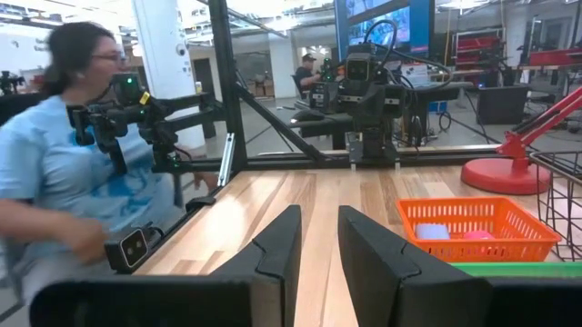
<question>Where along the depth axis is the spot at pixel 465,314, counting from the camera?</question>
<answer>4.1cm</answer>
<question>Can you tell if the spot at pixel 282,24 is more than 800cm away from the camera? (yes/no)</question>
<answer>no</answer>
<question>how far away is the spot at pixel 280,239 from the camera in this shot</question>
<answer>7.6cm</answer>
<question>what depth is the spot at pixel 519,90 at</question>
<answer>365.3cm</answer>
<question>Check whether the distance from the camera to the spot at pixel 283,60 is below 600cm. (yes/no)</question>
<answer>yes</answer>
